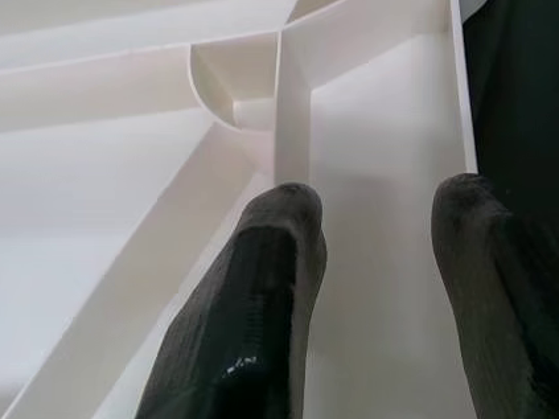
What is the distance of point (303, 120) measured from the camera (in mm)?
163

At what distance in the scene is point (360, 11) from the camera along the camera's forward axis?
146 mm

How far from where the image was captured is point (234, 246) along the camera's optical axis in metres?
0.076

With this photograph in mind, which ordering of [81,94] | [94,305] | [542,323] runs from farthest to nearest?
[81,94] → [94,305] → [542,323]

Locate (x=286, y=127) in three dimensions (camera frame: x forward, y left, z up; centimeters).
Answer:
(15.6, -0.2, 2.4)

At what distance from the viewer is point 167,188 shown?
0.502 ft

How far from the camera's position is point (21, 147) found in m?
0.218

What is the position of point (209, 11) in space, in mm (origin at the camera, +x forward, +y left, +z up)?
(199, 26, 75)

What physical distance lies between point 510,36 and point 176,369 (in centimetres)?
14.2

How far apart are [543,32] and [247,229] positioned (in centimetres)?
12.5

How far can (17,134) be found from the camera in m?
0.222

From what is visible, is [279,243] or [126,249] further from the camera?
[126,249]

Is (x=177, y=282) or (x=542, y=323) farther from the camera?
(x=177, y=282)

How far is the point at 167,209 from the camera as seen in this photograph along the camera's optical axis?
15.3cm

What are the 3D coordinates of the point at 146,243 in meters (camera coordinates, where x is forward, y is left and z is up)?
(0.148, 0.035, -0.009)

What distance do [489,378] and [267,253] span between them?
3.4cm

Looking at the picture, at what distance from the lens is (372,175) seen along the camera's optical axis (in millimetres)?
146

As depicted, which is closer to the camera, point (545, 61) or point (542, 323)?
point (542, 323)

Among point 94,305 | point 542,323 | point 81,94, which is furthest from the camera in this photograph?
point 81,94

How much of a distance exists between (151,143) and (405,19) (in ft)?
0.317

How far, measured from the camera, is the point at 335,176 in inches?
6.00

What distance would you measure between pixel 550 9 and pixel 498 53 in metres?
0.022
